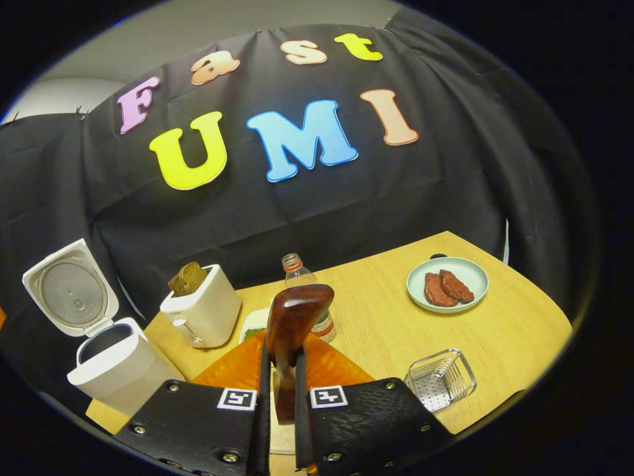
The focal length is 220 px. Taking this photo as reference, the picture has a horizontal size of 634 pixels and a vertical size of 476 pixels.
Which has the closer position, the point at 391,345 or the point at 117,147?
the point at 391,345

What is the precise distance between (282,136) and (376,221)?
53.6cm

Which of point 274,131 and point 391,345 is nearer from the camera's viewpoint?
point 391,345

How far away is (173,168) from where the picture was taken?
2.253 ft

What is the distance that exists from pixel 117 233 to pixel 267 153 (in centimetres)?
84.5

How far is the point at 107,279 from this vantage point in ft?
2.114

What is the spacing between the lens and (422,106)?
0.712m

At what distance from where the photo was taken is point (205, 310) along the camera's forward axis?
0.407 metres

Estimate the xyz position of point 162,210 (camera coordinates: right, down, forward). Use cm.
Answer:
(-64.9, -13.9, 72.3)

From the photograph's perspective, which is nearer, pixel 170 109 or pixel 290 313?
pixel 290 313

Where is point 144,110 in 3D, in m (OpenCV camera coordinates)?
(-0.785, -0.729, 0.577)

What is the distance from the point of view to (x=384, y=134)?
761 mm

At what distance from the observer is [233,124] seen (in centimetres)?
69.1

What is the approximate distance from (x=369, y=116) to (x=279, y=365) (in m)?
0.948

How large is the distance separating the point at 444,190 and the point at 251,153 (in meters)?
0.843

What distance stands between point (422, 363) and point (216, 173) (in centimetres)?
90.9

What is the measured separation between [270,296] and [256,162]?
0.560 m

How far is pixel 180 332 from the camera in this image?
0.390 metres

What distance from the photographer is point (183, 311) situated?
37.2 centimetres

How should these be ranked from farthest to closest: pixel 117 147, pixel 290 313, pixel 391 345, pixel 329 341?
pixel 117 147, pixel 329 341, pixel 391 345, pixel 290 313

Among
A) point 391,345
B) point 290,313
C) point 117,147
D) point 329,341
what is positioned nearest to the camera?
point 290,313

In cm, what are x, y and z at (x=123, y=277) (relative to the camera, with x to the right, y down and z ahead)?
(-98.6, 23.3, 73.9)

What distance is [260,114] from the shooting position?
2.279 feet
